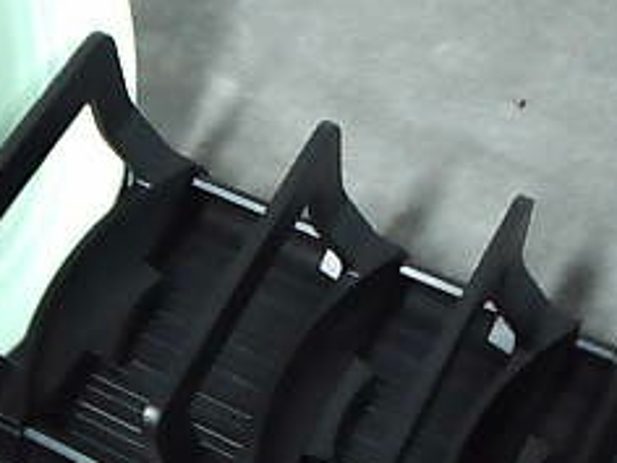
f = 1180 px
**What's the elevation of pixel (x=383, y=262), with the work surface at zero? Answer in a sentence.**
It's 2.9 centimeters up.

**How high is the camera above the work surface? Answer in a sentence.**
The camera is at 33.6 centimeters.

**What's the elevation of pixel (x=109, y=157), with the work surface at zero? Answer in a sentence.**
Its height is 2.6 centimeters.

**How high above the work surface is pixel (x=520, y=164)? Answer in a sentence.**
It's 0.0 centimeters up.

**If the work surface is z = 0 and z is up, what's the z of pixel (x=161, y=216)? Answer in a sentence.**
Its height is 1.8 centimeters.

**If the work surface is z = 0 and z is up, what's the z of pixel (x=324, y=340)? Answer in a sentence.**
Its height is 2.4 centimeters.

